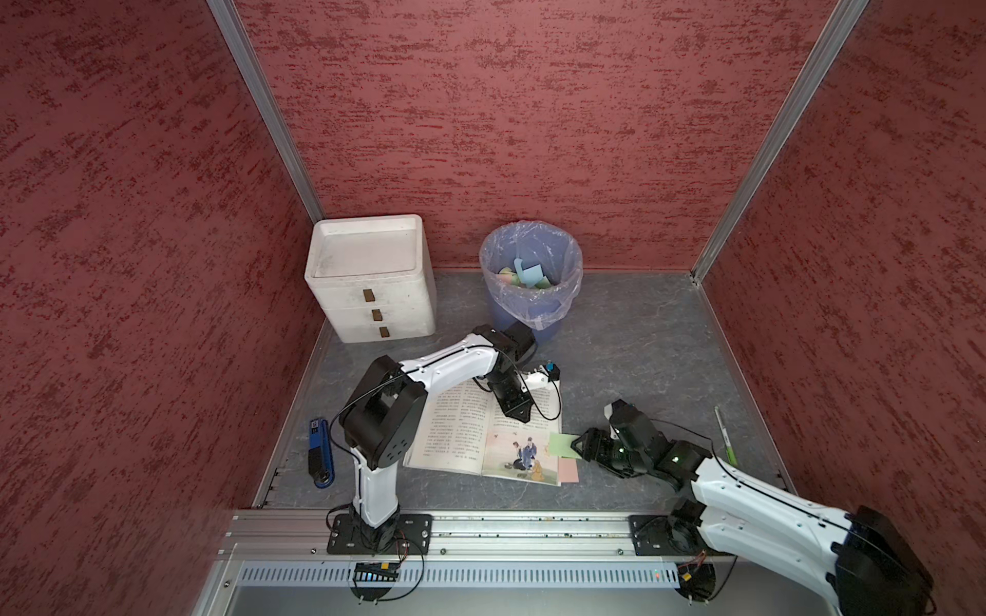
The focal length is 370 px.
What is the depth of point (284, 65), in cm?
80.1
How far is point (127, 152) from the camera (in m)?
0.548
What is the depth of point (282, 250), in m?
0.938
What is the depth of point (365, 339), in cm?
103.3
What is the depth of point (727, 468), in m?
0.566
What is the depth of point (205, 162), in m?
0.693
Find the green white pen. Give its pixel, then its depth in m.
(728, 449), 0.864 m
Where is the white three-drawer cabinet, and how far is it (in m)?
(373, 275), 0.879 m
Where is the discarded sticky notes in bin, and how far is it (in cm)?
(531, 275), 103.1 cm
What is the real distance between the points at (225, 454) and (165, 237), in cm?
43.2
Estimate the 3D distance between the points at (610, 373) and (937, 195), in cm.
67.6
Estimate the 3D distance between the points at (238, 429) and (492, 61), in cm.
94.2
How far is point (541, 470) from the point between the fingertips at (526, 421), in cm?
10.8
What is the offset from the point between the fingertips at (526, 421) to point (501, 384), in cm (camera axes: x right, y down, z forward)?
-5.4, -10.5, -9.5
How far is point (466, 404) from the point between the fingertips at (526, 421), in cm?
15.5
